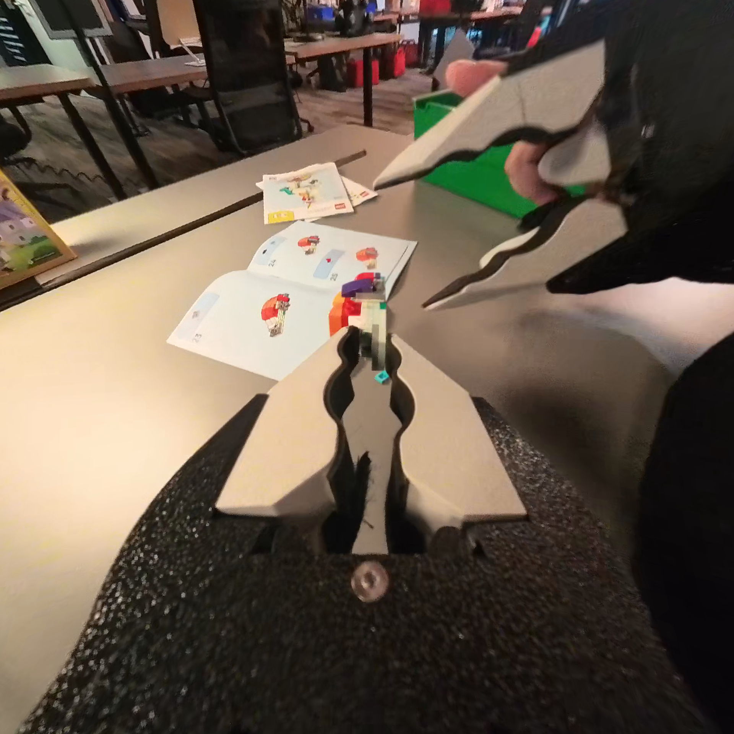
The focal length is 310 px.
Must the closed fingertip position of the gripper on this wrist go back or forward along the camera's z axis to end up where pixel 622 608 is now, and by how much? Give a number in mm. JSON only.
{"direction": "back", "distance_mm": 102}

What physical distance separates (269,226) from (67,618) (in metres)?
0.420

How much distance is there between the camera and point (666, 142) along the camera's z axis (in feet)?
0.435

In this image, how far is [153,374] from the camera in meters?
0.263

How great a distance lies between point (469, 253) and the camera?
0.373 metres

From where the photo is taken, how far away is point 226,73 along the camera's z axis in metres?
1.567

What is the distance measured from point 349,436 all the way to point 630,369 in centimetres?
24.1

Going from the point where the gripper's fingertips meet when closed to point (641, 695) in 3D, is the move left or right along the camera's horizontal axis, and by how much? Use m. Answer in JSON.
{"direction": "right", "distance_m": 0.035}

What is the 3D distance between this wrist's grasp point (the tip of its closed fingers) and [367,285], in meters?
0.031

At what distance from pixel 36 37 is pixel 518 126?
7.478 m

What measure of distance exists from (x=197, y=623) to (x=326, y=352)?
84mm

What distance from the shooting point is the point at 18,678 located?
147mm

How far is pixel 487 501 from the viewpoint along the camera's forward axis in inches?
2.59

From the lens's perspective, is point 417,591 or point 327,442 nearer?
point 417,591

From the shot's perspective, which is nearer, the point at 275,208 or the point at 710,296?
the point at 710,296

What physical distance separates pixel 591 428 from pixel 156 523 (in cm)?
26.3

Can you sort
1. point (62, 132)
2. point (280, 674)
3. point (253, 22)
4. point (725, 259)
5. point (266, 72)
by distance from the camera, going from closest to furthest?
point (280, 674) < point (725, 259) < point (253, 22) < point (266, 72) < point (62, 132)

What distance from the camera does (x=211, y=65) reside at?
4.962ft

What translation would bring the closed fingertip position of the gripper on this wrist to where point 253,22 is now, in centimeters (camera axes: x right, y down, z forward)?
(-55.5, -166.6, 135.0)

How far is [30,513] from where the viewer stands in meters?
0.194

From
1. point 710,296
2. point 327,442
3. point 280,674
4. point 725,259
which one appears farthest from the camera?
point 710,296

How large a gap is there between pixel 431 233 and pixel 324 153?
1.191ft

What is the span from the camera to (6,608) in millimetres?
163

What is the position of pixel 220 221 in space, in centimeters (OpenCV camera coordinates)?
(-20.8, -20.7, 43.7)

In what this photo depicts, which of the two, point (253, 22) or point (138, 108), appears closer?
point (253, 22)

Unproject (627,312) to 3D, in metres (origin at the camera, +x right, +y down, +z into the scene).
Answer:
(0.256, -0.053, 0.302)

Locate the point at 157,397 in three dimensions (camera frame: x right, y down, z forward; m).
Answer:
(-0.169, 0.024, 0.248)
